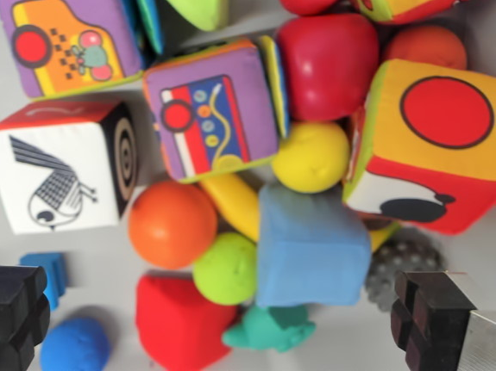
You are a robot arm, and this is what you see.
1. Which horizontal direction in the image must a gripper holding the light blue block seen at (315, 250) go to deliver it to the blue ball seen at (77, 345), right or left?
left
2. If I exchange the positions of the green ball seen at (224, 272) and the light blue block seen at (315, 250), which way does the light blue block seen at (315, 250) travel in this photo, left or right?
left
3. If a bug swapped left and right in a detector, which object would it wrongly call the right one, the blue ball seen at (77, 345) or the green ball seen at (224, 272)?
the blue ball
